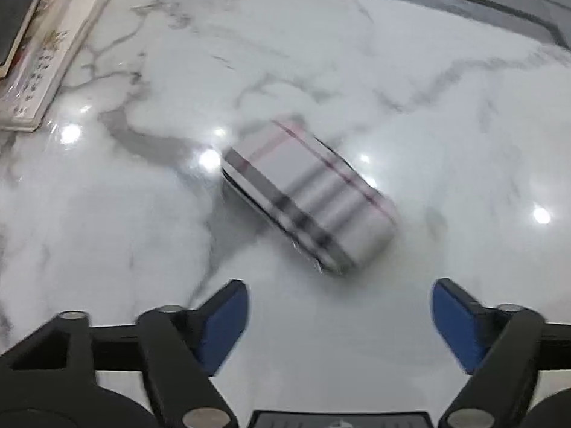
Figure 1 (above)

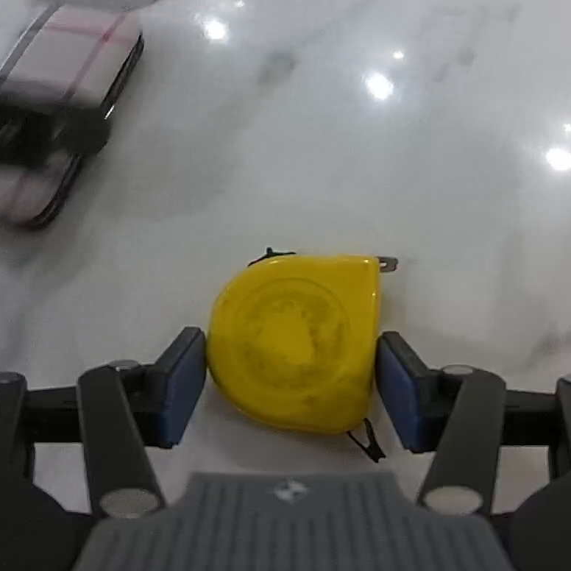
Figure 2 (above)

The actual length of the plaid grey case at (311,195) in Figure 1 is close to 11.1 centimetres.
